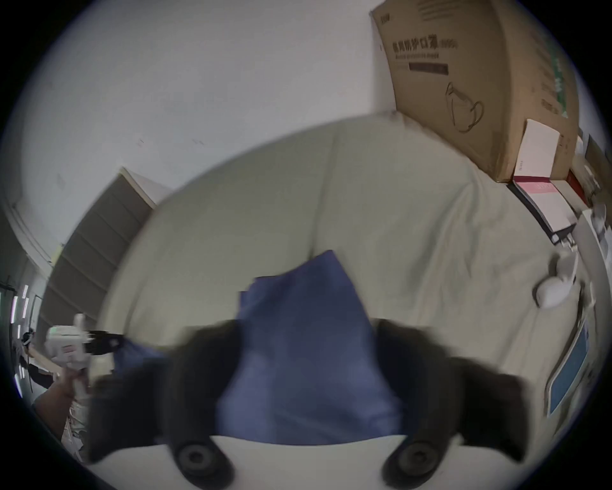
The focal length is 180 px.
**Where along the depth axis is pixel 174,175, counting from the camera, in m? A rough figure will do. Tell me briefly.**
The depth of pixel 174,175 is 0.81 m.

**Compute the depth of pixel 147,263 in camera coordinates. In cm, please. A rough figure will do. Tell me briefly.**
Pixel 147,263 sits 42 cm from the camera.

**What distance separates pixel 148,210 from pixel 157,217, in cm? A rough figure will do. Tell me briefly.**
Going straight from pixel 148,210 to pixel 157,217 covers 42 cm.

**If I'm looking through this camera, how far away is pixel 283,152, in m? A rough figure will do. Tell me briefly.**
Pixel 283,152 has a depth from the camera of 0.54 m.

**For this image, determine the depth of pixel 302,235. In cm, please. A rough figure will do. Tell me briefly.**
Relative to the camera, pixel 302,235 sits at a depth of 28 cm.

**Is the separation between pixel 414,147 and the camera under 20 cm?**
no

